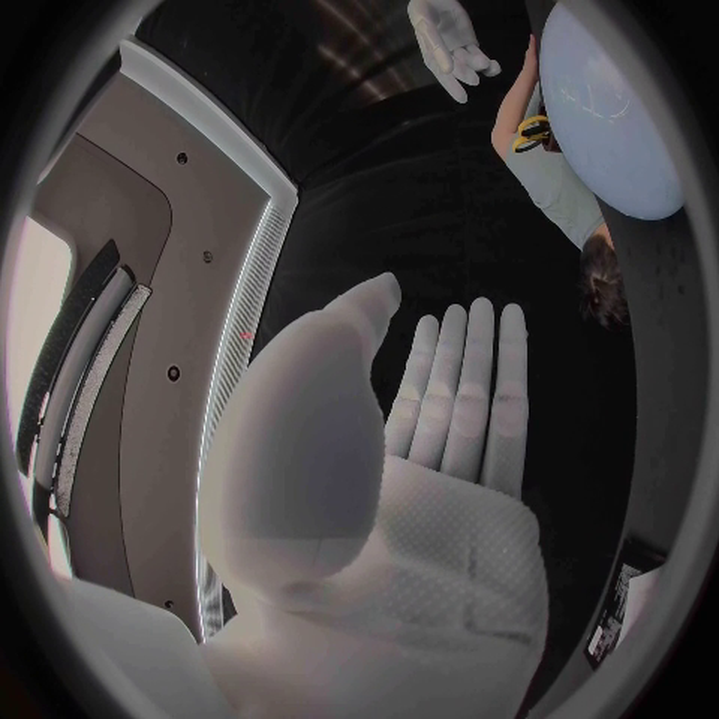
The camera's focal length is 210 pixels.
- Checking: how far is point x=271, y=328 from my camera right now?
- The camera is 1.282 metres from point x=271, y=328.
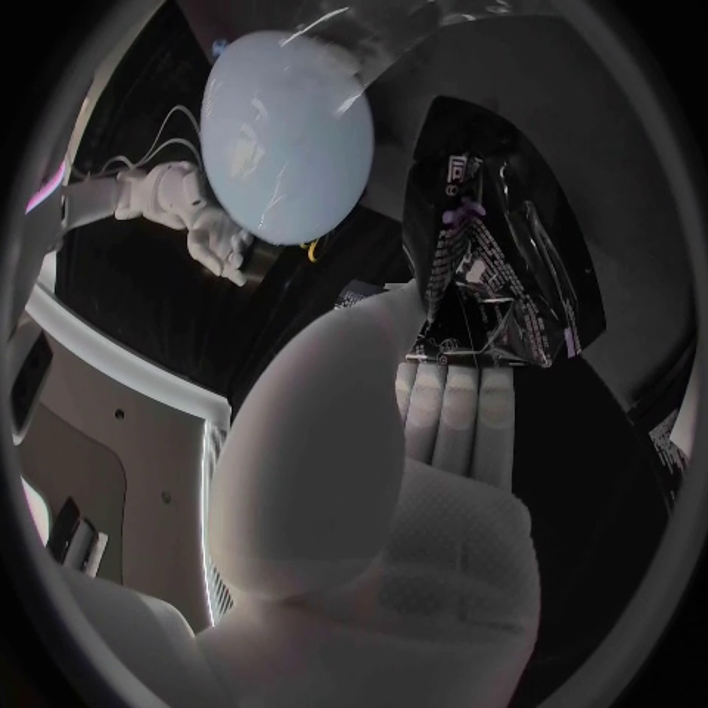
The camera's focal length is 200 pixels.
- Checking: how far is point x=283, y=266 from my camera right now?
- The camera is 1.230 metres from point x=283, y=266.
